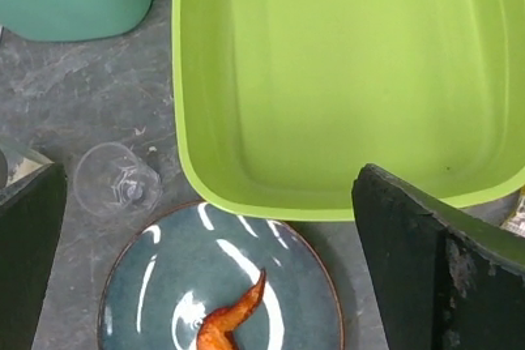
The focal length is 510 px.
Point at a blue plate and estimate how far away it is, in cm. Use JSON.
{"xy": [188, 265], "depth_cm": 46.0}
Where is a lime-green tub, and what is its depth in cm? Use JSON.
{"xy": [357, 26], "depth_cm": 48.5}
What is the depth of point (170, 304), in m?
0.455
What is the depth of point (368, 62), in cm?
47.2
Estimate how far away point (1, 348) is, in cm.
10.5
